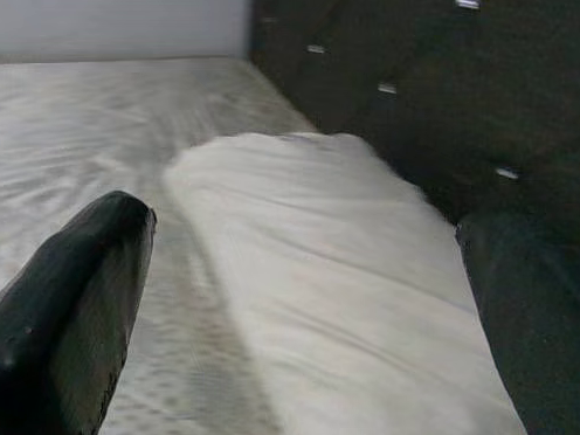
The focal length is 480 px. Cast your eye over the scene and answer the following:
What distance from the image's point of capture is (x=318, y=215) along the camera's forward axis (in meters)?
0.556

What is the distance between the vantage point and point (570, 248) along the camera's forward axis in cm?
7.9

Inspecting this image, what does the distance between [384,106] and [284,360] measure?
0.568 m

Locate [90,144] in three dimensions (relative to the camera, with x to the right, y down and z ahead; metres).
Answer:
(-0.398, -0.146, 0.928)

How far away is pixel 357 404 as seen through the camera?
410mm

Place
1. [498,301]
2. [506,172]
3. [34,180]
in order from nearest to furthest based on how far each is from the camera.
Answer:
[498,301]
[506,172]
[34,180]

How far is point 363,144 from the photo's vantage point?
0.796 metres

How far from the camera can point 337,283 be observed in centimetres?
48.1

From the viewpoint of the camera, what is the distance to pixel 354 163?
68.4 cm

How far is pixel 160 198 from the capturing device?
81.7cm

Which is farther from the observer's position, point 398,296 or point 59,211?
point 59,211

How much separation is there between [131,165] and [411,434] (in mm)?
687

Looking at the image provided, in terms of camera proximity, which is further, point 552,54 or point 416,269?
point 552,54

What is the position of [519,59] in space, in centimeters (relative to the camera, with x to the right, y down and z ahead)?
(29.6, -20.5, 62.3)

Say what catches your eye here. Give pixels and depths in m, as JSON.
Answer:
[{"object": "pillow", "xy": [324, 275], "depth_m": 0.490}]

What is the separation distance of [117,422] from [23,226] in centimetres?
37.2

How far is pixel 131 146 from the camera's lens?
3.083 ft

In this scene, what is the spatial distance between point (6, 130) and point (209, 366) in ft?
2.285
